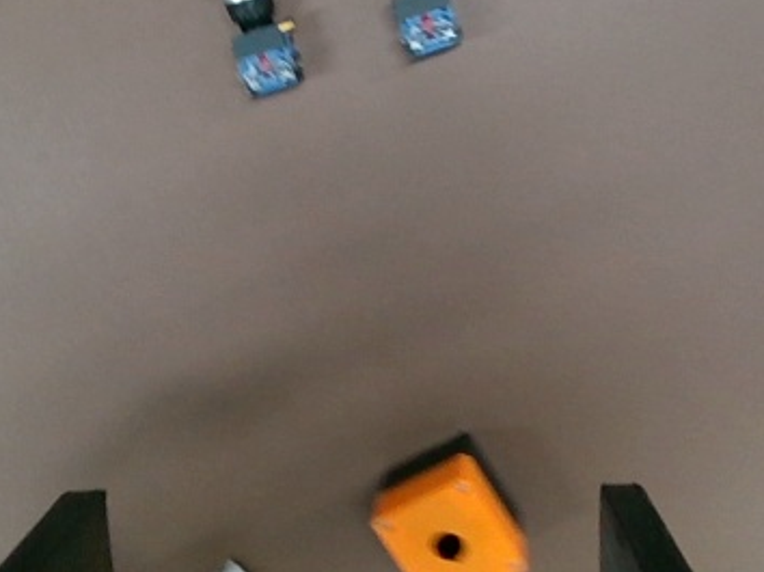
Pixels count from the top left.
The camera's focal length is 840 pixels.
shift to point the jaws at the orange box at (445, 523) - Right 0.037 metres, down 0.199 metres
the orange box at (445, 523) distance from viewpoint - 0.551 metres
